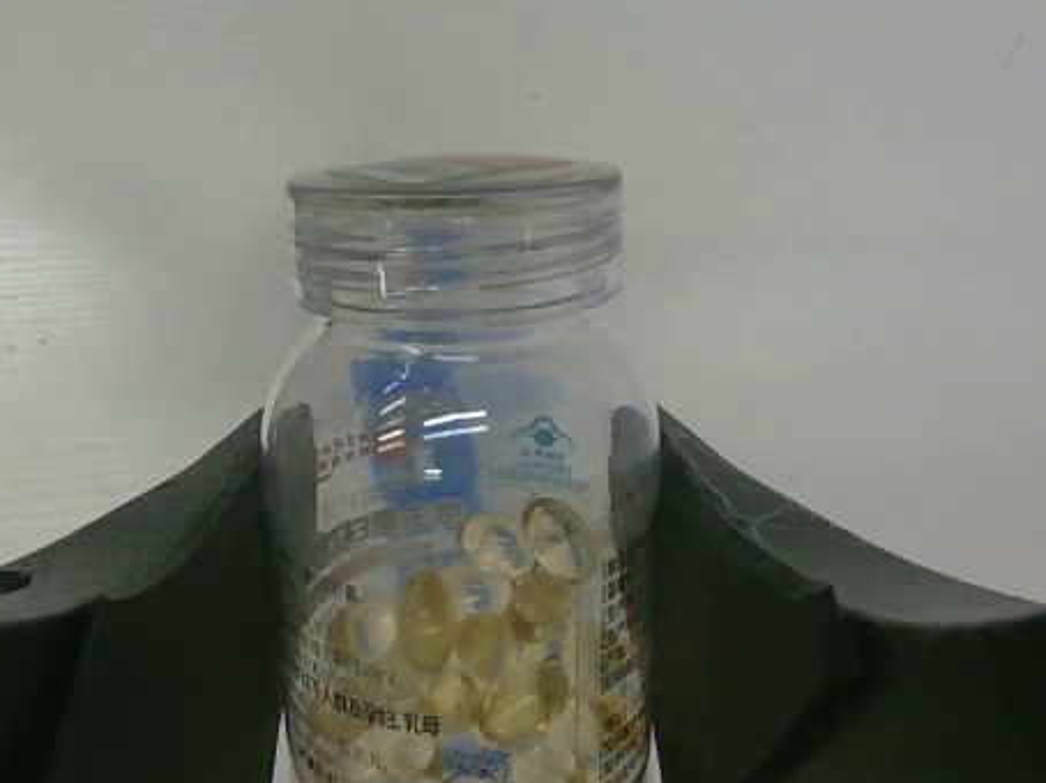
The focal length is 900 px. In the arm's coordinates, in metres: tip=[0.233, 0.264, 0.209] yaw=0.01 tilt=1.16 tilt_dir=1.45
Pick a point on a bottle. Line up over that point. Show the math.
Bottle: at (461, 422)
Spot straight below the gripper: (467, 413)
Offset right in the image ≈ -0.016 m
Offset up in the image ≈ -0.010 m
Image right, in the arm's axes = (cos(yaw), sin(yaw)) = (cos(0.01), sin(0.01)) = (1.000, 0.010)
Image up, in the arm's axes = (-sin(yaw), cos(yaw)) = (-0.010, 1.000)
Move = offset right × image right + offset up × image up = -0.016 × (1.000, 0.010) + (-0.010) × (-0.010, 1.000) = (-0.016, -0.010) m
Target = tip + move = (0.233, 0.264) + (-0.016, -0.010) = (0.217, 0.254) m
Distance to move = √((-0.016)² + (-0.010)²) = 0.019 m
Lined up to begin with (within 0.02 m)? 0.019 < 0.02, so yes
